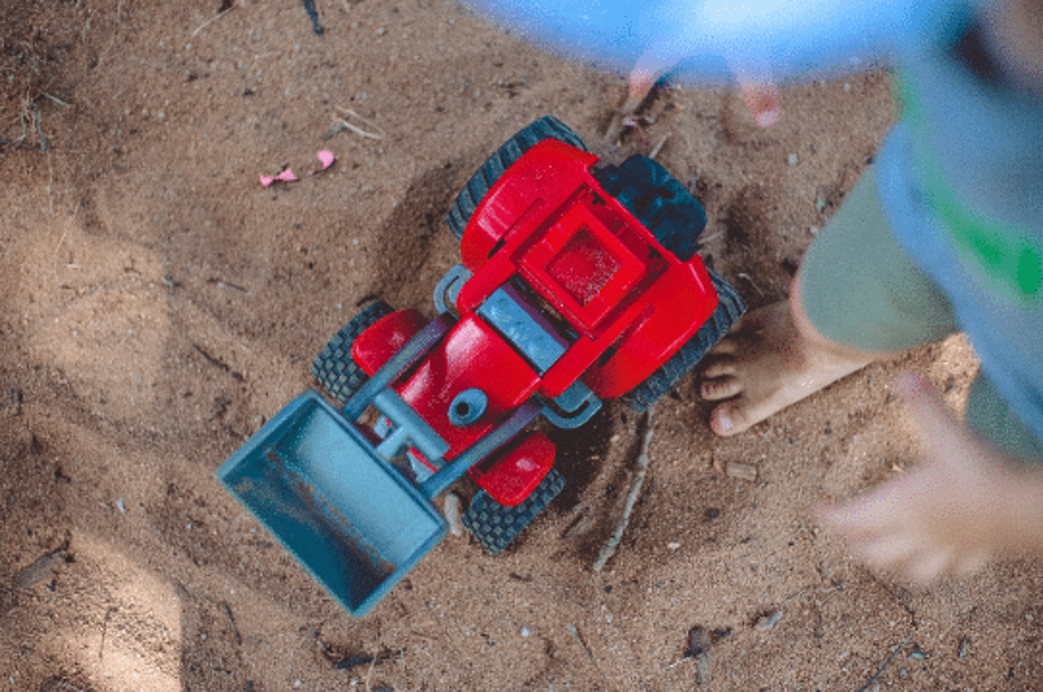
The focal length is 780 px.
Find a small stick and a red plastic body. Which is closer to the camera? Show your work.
Small stick: pixel (629, 498), depth ≈ 57.0 cm
Red plastic body: pixel (569, 288), depth ≈ 45.3 cm
Compare the depths: 45.3 < 57.0
Closer to the camera: red plastic body
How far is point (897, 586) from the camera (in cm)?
57.9
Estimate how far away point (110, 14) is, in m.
0.595
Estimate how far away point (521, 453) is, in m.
0.491
